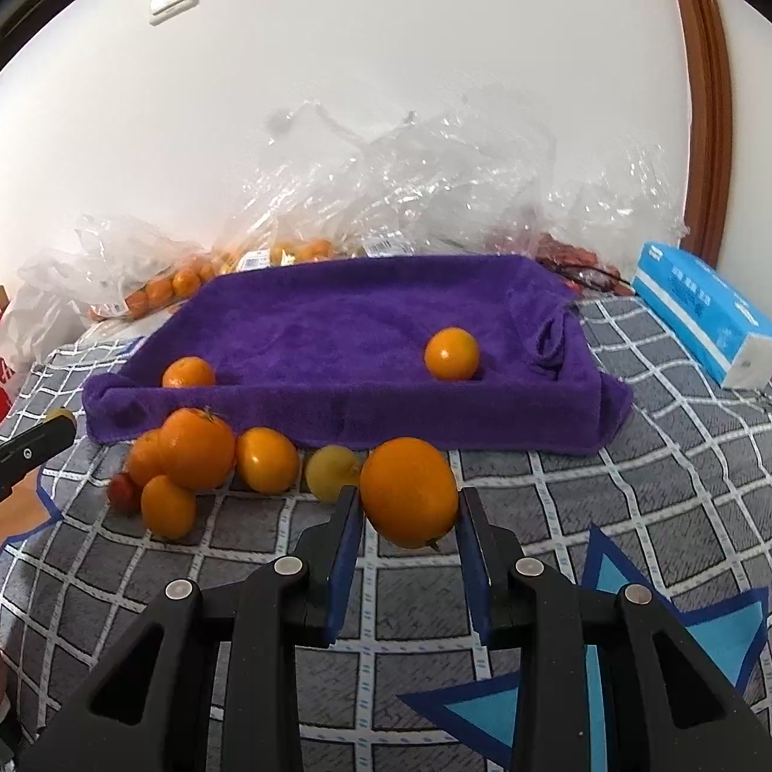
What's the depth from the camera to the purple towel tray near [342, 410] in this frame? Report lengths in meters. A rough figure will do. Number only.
0.18
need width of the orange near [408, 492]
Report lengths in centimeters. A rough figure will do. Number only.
3
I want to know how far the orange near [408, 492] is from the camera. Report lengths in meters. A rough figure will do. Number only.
0.10
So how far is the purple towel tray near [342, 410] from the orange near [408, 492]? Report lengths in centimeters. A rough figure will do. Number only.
9
